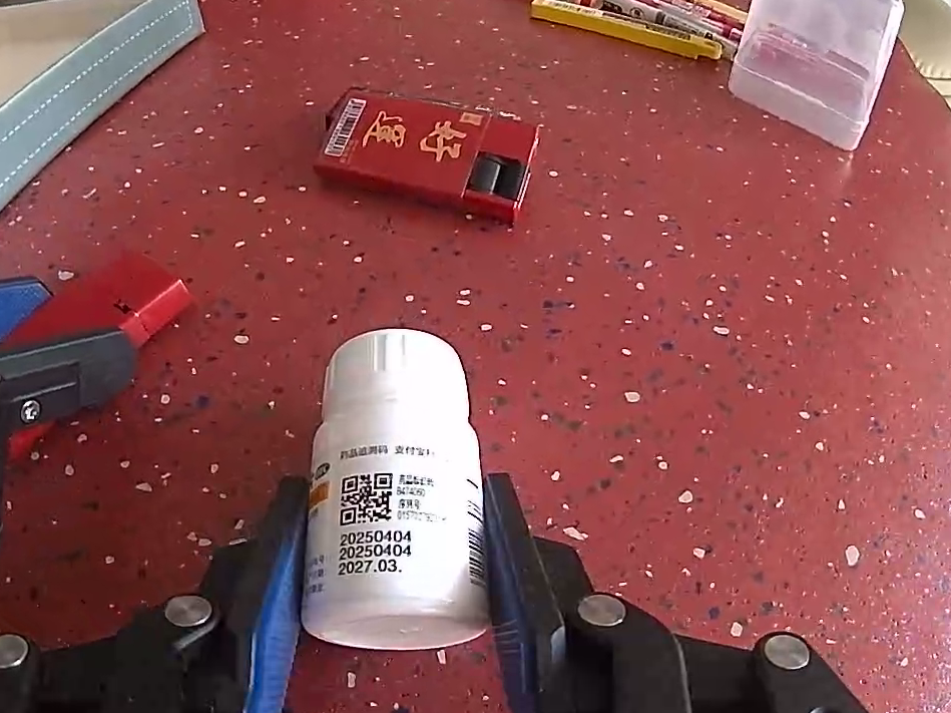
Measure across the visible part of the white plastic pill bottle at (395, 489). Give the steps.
True size ≈ 3.0 cm
Edges: (310, 489), (484, 489)
Apparent size = 484 - 310 = 174 px
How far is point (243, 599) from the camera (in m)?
0.079
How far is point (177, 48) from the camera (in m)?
0.276
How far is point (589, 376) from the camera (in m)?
0.148
